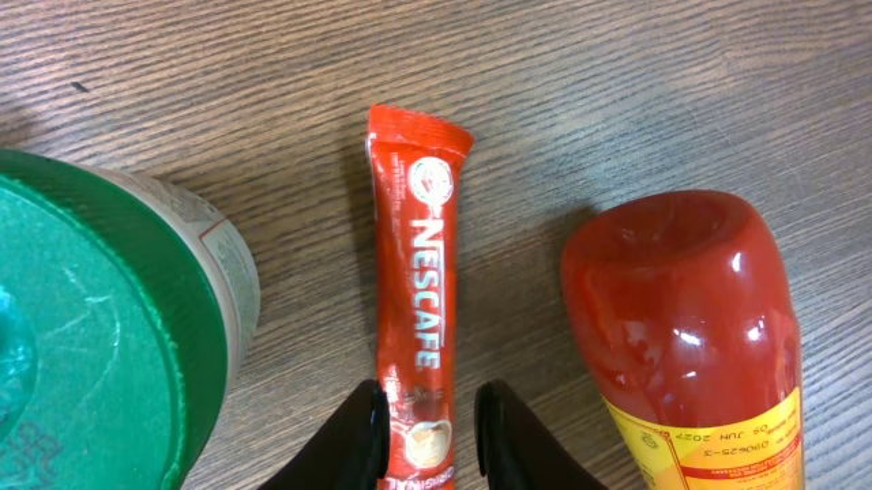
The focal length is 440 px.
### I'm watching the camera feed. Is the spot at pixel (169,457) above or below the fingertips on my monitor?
below

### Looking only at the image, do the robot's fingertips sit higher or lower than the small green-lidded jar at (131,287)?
lower

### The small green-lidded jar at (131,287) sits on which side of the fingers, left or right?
left

